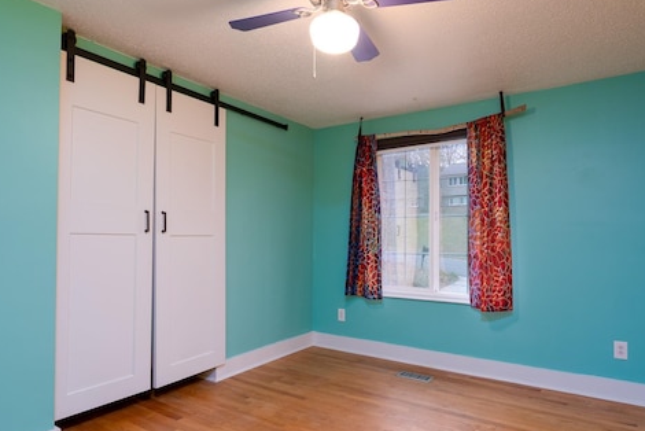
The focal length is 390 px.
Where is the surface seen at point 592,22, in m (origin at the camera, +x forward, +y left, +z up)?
(2.11, -1.48, 1.05)

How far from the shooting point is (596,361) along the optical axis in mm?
2754

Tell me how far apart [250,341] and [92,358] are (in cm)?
136

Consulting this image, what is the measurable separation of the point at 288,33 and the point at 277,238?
202cm

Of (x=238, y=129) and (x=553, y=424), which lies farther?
(x=238, y=129)

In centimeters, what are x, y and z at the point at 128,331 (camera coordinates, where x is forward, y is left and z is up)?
(261, 126, -76)

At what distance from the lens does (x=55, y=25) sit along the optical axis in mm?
2207

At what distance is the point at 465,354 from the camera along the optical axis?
3.30 meters

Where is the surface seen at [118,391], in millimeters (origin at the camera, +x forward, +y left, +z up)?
(2545, 1297, -1131)

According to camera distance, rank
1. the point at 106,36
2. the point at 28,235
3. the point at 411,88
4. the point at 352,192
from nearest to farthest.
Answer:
the point at 28,235 → the point at 106,36 → the point at 411,88 → the point at 352,192

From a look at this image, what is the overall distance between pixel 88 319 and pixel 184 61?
5.80 ft

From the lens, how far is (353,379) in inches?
125

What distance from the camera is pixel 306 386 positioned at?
304 centimetres

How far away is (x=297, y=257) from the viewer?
162 inches

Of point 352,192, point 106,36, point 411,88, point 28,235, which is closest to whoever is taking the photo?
point 28,235

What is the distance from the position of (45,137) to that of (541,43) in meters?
2.86

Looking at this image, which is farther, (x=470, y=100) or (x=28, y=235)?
(x=470, y=100)

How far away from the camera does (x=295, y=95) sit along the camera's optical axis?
11.0ft

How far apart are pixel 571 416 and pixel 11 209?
3442 mm

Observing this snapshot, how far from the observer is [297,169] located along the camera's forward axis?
4.15 metres

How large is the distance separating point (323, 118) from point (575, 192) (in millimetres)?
2352

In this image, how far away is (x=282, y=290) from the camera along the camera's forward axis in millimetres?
3898

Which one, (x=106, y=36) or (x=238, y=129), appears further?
(x=238, y=129)
